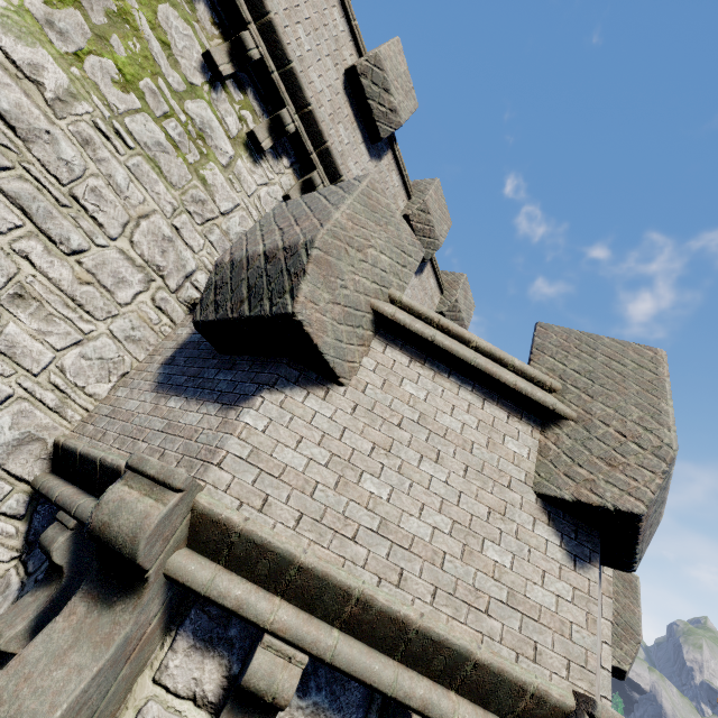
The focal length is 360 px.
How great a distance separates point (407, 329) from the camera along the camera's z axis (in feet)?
11.2

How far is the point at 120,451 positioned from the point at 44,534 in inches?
31.0

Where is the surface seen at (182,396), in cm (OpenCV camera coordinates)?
(-164, 35, 332)

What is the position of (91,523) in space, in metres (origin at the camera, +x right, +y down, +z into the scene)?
(-1.64, 1.01, 2.20)

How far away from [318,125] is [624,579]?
11.0 metres

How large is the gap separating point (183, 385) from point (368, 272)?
2.08 meters

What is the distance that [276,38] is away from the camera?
214 inches

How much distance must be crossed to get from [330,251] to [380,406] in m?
1.37

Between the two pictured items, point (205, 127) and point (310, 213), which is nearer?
point (310, 213)

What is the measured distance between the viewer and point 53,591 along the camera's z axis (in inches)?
106

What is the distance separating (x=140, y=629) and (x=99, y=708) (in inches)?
15.4

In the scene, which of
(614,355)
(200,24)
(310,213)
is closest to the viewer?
(310,213)

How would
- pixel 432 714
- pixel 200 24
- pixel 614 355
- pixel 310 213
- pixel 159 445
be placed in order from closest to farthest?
pixel 432 714 → pixel 159 445 → pixel 310 213 → pixel 614 355 → pixel 200 24

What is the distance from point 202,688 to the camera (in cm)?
232

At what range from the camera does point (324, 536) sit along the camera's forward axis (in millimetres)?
2506

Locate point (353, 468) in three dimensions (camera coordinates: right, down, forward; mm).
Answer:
(-39, 853, 2799)

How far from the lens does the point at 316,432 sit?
2850 mm

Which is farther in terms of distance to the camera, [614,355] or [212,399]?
[614,355]

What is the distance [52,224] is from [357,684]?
4860mm

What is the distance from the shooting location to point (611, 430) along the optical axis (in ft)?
10.6

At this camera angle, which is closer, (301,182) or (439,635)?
(439,635)

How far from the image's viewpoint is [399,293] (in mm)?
3729

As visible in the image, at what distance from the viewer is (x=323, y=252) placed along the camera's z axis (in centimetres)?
284
